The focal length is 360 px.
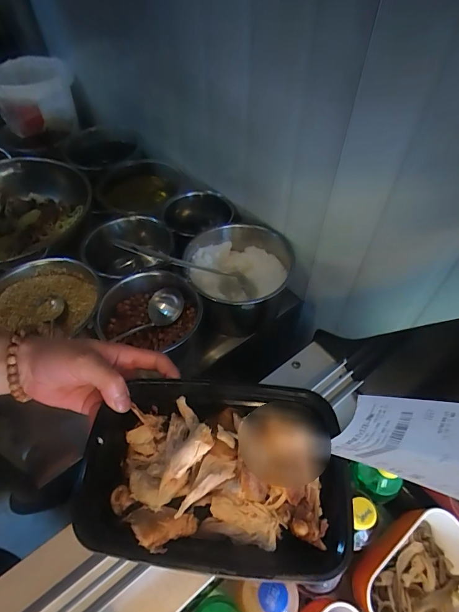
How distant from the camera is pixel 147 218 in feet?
2.192

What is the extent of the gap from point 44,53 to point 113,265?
2.477ft

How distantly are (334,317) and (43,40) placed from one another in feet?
3.489

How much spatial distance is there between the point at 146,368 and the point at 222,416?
0.293 feet

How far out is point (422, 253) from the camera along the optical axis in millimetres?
467

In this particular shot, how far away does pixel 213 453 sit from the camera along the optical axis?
1.009 feet

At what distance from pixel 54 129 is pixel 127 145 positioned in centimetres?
24.3

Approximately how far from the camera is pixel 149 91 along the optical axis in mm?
760

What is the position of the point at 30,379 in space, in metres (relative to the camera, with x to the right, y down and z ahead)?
(-0.189, 0.070, 0.345)

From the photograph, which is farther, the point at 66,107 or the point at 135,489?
the point at 66,107

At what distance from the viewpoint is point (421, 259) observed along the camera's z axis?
473mm

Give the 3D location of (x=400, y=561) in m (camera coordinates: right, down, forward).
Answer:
(0.216, 0.322, 0.459)

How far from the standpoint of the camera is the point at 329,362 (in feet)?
1.557

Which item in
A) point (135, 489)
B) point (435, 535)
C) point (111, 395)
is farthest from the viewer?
point (435, 535)

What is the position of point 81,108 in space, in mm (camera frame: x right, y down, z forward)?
(-427, -570, 1050)

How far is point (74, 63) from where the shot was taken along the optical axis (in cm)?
94.1

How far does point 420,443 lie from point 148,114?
0.834 metres

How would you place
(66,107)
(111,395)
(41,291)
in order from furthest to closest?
1. (66,107)
2. (41,291)
3. (111,395)

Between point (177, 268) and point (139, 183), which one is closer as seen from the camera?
point (177, 268)

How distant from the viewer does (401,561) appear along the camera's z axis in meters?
0.459

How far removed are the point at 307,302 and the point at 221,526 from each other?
17.73 inches

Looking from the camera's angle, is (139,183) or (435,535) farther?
(139,183)

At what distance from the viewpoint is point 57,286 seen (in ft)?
1.985
